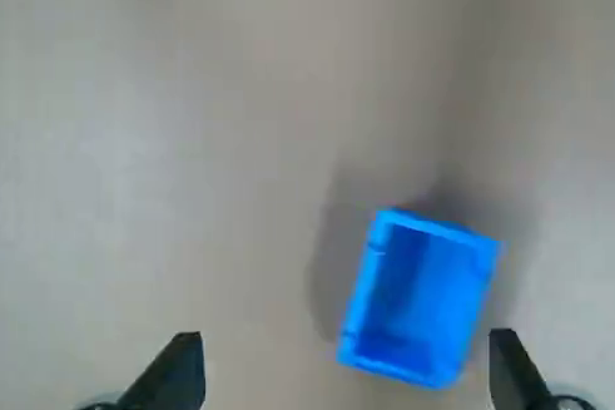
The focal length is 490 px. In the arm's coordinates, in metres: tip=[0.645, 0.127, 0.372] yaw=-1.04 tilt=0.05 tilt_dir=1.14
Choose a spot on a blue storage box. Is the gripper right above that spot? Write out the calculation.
Blue storage box: at (416, 304)
Spot straight below the gripper: (381, 189)
Gap right in the picture: about 0.037 m
Gap up in the picture: about -0.126 m
Picture right, in the arm's axes = (cos(yaw), sin(yaw)) = (cos(-1.04), sin(-1.04)) = (0.506, -0.862)
Picture up, in the arm's axes = (-sin(yaw), cos(yaw)) = (0.862, 0.506)
Move = gap right * picture right + gap up * picture up = 0.037 * (0.506, -0.862) + (-0.126) * (0.862, 0.506) = (-0.090, -0.096) m
Goal = tip + move = (0.645, 0.127) + (-0.090, -0.096) = (0.555, 0.031) m
Distance to move = sqrt((-0.090)^2 + (-0.096)^2) = 0.132 m
Lined up (within 0.02 m)? 0.132 >= 0.02, so no
